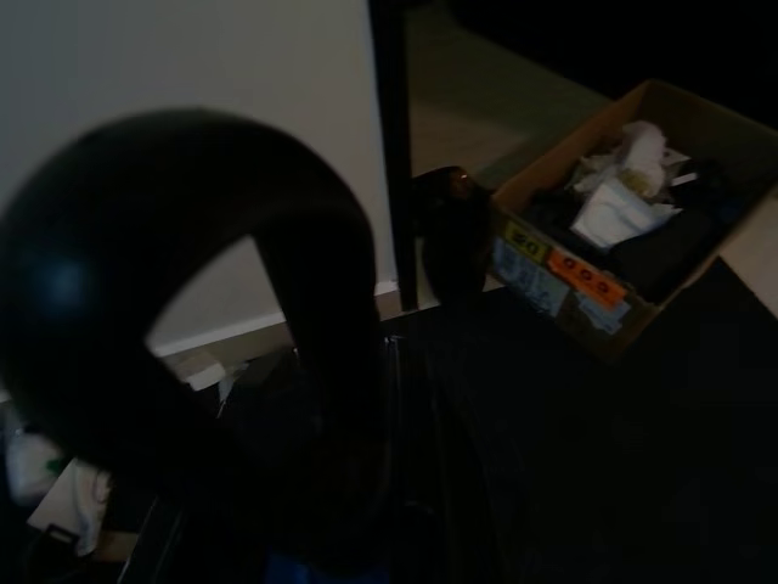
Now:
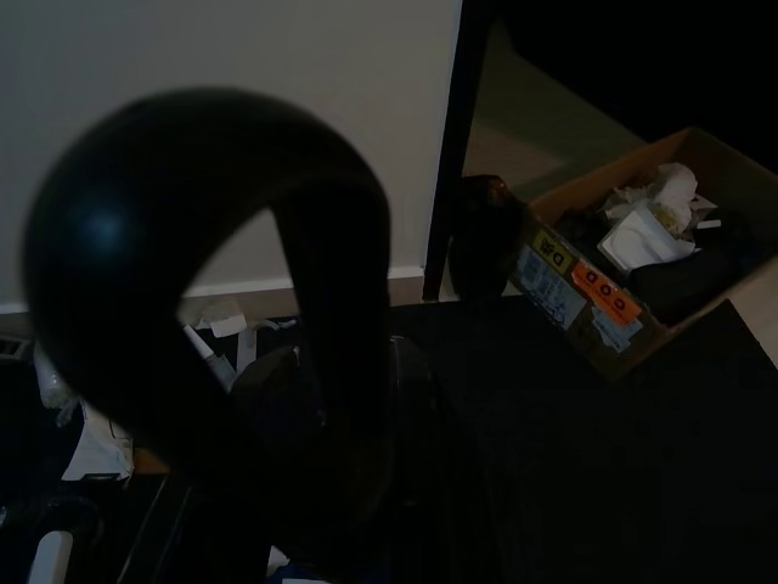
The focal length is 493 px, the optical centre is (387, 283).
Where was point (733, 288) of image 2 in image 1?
[719, 247]
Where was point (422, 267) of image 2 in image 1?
[394, 280]
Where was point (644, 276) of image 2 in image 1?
[624, 253]
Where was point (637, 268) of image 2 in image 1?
[616, 244]
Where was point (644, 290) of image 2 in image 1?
[626, 267]
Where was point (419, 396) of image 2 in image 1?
on the gripper
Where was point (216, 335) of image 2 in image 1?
[195, 388]
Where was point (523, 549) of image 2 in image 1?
[544, 559]
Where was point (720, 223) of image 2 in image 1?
[695, 175]
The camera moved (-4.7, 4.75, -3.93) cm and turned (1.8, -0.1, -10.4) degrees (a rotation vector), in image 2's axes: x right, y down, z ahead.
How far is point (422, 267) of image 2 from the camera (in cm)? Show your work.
In image 1: (394, 280)
Lens distortion: small
Without the rotation = (394, 280) rotated by (-1.8, 0.1, 10.4) degrees = (394, 297)
Disparity in y = 297 - 267 = 30 px
Pixels from centre = 297 - 283 = 14 px
Depth = (focal length * move down - pixels from centre * move ahead) / disparity = (493 * 4.75 - 14 * (-3.93)) / 30 = (2341.75 - (-55.02)) / 30 = 2396.77 / 30 = 79.9 cm
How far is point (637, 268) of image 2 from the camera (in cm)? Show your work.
In image 1: (616, 244)
Lens distortion: small
Without the rotation = (616, 244) rotated by (-1.8, 0.1, 10.4) degrees = (619, 301)
Disparity in y = 301 - 268 = 33 px
Pixels from centre = 301 - 283 = 18 px
Depth = (focal length * move down - pixels from centre * move ahead) / disparity = (493 * 4.75 - 18 * (-3.93)) / 33 = (2341.75 - (-70.74)) / 33 = 2412.49 / 33 = 73.1 cm
